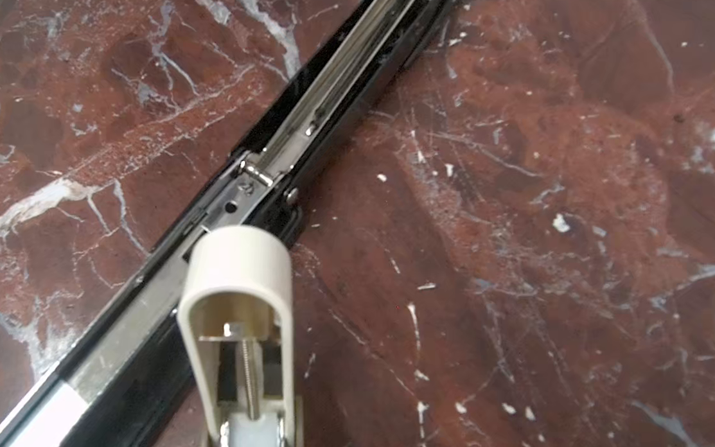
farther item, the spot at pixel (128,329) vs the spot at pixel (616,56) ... The spot at pixel (616,56)
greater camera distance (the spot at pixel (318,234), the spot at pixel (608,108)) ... The spot at pixel (608,108)
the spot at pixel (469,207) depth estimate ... 172 millimeters
